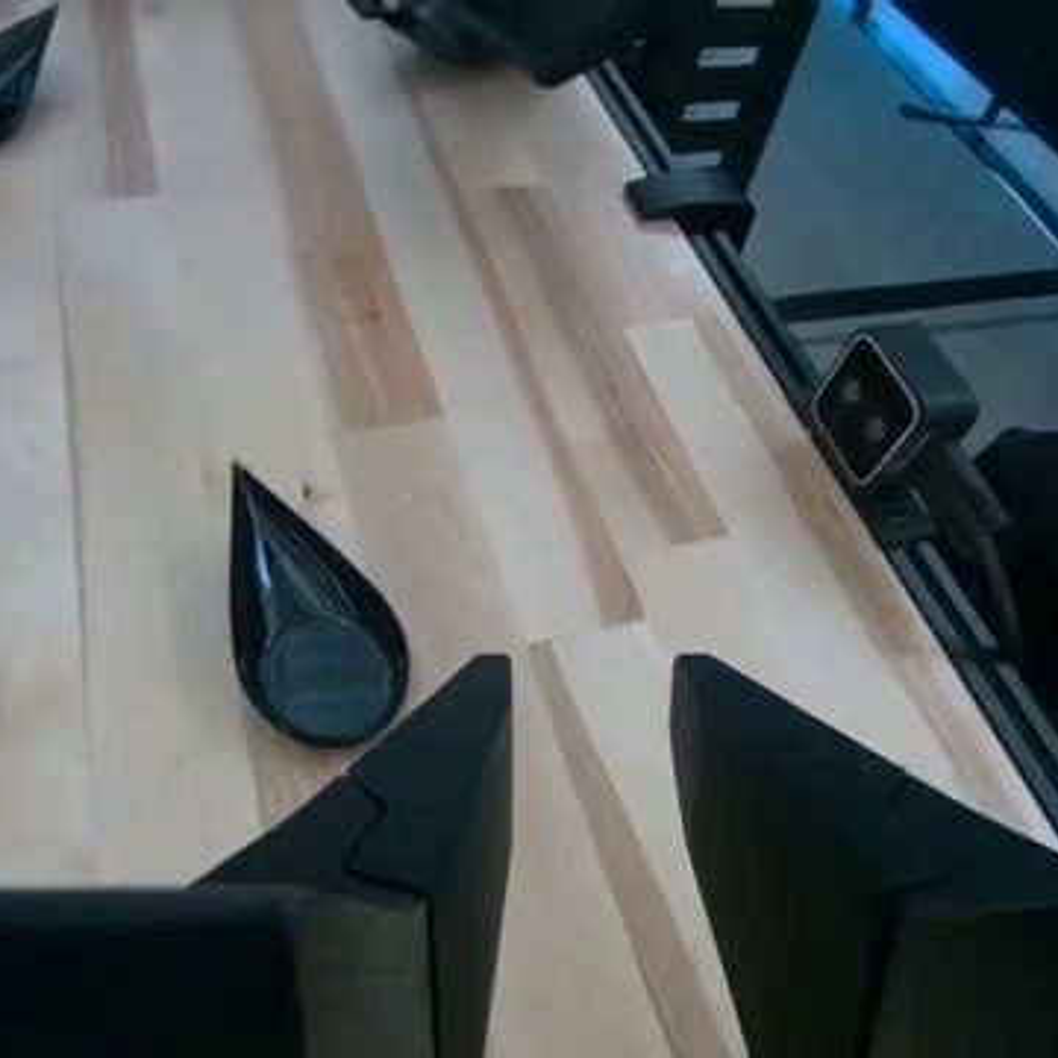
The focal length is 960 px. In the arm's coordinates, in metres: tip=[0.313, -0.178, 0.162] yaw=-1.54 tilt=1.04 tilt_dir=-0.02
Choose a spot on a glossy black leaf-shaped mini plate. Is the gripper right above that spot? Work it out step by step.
Glossy black leaf-shaped mini plate: at (318, 645)
Going straight down, the gripper lands at: (499, 1041)
Error right in the picture ≈ -0.057 m
Error up in the picture ≈ 0.103 m
Picture right, in the arm's axes = (cos(yaw), sin(yaw)) = (cos(-1.54), sin(-1.54)) = (0.031, -1.000)
Picture up, in the arm's axes = (-sin(yaw), cos(yaw)) = (1.000, 0.031)
Move = error right · picture right + error up · picture up = -0.057 · (0.031, -1.000) + 0.103 · (1.000, 0.031) = (0.101, 0.060) m
Goal = tip + move = (0.313, -0.178) + (0.101, 0.060) = (0.414, -0.118) m
Length of the move = √(0.101² + 0.060²) = 0.117 m
Lined up (within 0.02 m)? 0.117 ≥ 0.02, so no
